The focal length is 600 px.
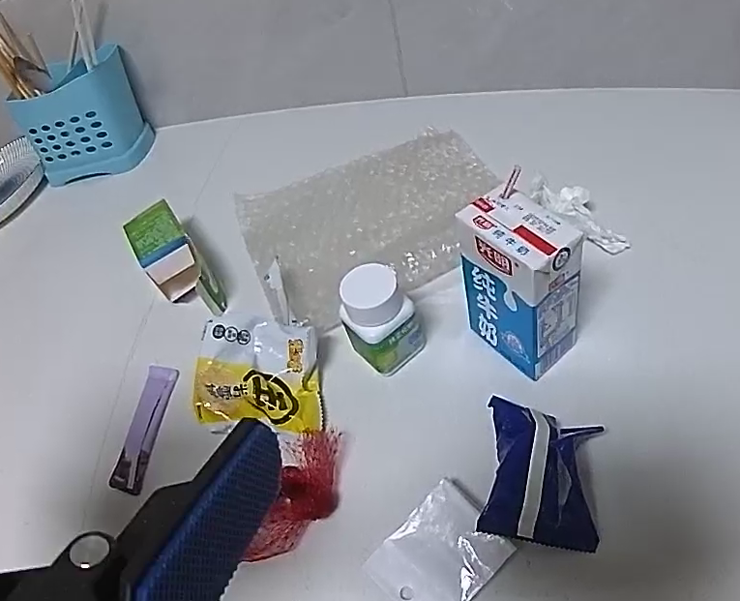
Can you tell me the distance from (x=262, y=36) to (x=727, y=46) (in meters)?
0.493

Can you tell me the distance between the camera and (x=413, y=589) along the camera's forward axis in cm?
30.9

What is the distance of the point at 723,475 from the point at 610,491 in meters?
0.070

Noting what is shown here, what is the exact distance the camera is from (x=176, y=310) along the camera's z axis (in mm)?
492

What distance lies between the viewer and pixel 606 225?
1.462ft

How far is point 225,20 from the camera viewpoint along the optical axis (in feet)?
1.891

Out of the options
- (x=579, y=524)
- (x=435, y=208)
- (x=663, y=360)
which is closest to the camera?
(x=579, y=524)

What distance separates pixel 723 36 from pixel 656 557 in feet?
1.655

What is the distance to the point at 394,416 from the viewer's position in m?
0.385

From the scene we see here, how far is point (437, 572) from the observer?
312mm

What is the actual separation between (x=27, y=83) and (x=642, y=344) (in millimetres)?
670

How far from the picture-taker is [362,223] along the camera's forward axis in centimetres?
50.2

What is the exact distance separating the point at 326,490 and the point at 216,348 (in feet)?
0.405

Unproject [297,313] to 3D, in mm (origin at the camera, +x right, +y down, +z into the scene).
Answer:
(-56, 10, 457)

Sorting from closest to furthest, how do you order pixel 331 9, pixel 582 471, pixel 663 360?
pixel 582 471
pixel 663 360
pixel 331 9

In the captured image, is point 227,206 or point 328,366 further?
point 227,206

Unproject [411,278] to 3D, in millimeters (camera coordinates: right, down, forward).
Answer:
(31, -17, 449)

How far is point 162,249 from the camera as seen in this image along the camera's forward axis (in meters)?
0.469

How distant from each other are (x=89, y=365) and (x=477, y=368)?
329mm

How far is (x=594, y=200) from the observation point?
0.466m

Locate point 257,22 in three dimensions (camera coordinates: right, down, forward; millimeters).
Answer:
(-132, -284, 575)

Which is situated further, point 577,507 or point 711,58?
point 711,58
